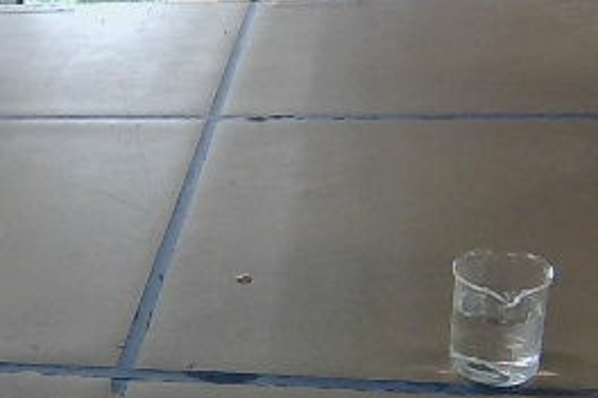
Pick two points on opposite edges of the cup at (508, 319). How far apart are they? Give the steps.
Actual span ≈ 4.5 cm
Edge pixels: (451, 314), (541, 322)
Span in the image = √((541 − 451)² + (322 − 314)²) = 90 px
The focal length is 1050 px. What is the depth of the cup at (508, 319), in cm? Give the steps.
Depth = focal length × actual span / span in the image = 1050 × 4.5 / 90 = 52.5 cm
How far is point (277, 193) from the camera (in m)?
0.78
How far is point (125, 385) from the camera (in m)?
0.58
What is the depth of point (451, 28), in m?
1.11
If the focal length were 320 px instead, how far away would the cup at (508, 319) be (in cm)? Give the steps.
Depth = focal length × actual span / span in the image = 320 × 4.5 / 90 = 16.0 cm
